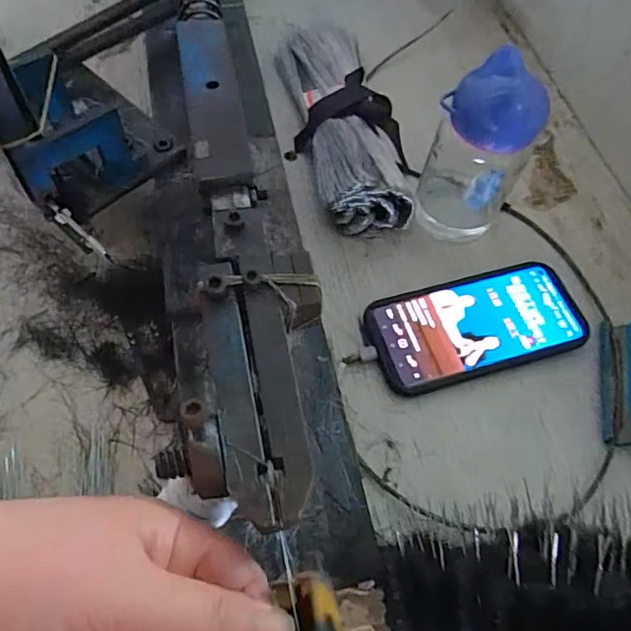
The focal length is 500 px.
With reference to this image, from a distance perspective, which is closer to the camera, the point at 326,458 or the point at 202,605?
the point at 202,605

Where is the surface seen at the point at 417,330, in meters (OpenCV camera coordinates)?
(0.078, 0.011, 0.382)

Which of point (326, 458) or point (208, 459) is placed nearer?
point (208, 459)

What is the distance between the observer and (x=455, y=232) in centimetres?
42.6

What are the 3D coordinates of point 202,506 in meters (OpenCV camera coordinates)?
(-0.044, 0.075, 0.196)

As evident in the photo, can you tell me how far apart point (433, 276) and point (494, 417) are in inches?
4.83

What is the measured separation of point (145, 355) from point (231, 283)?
17.9 cm

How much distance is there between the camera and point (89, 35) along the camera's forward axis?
418 millimetres

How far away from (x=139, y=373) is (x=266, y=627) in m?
0.24

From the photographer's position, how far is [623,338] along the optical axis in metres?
0.38

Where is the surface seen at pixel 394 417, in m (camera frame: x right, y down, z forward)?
(0.057, 0.073, 0.357)

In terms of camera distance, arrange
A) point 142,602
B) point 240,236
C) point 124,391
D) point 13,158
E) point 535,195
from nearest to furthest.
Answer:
point 142,602 < point 240,236 < point 13,158 < point 124,391 < point 535,195

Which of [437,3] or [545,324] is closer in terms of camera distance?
[545,324]

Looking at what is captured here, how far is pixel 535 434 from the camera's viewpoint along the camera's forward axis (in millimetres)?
356

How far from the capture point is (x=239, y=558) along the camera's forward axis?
0.613ft

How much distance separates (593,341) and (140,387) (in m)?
0.34

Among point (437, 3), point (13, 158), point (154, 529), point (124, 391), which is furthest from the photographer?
point (437, 3)

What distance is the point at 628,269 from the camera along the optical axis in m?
0.43

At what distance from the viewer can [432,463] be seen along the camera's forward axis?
345 millimetres

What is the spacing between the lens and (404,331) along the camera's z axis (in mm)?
381

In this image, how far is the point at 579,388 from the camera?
36.8cm

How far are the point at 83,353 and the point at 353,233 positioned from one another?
9.17 inches

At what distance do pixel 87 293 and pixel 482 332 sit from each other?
30.7 centimetres
